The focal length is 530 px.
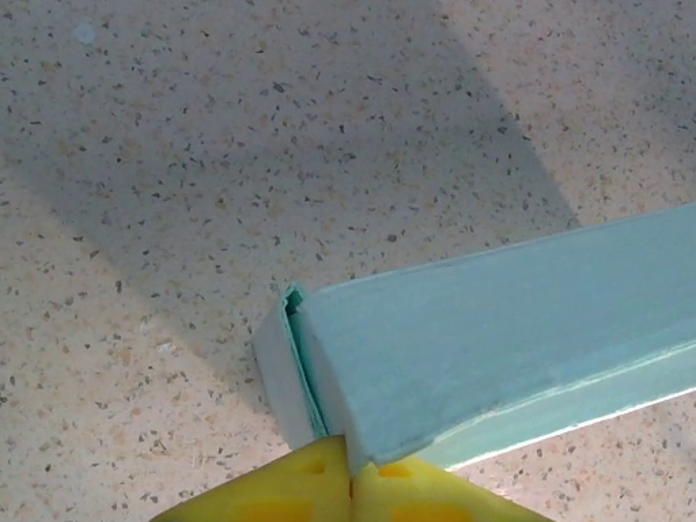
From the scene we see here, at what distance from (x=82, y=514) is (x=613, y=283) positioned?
180mm

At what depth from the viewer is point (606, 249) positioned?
0.126 m

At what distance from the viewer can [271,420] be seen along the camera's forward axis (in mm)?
194

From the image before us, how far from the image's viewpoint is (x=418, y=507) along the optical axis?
0.226 feet

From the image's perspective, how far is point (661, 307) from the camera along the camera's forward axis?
0.371 feet

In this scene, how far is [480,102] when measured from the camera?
0.231 m

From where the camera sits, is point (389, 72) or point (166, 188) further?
point (389, 72)

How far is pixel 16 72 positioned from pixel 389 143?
5.50 inches

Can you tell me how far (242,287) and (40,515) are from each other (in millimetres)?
102

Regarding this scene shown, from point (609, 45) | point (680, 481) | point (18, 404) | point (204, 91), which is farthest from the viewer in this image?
point (609, 45)

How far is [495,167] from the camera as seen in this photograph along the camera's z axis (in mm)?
229

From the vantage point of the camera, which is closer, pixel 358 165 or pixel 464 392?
pixel 464 392

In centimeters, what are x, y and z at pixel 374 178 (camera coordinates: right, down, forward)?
(1.1, -3.3, 21.5)

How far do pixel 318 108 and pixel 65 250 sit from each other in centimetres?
10.9

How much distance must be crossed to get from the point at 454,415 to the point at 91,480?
14.5cm

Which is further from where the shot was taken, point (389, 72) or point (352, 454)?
point (389, 72)

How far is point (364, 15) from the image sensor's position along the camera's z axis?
223 mm

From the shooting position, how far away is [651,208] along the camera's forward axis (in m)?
0.245

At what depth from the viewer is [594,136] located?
242 millimetres

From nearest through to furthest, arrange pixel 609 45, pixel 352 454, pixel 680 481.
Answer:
pixel 352 454
pixel 680 481
pixel 609 45

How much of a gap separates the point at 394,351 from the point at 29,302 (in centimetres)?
14.3

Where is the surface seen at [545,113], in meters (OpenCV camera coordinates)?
(0.088, -0.066, 0.238)

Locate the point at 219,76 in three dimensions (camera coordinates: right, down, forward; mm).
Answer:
(-50, -71, 205)
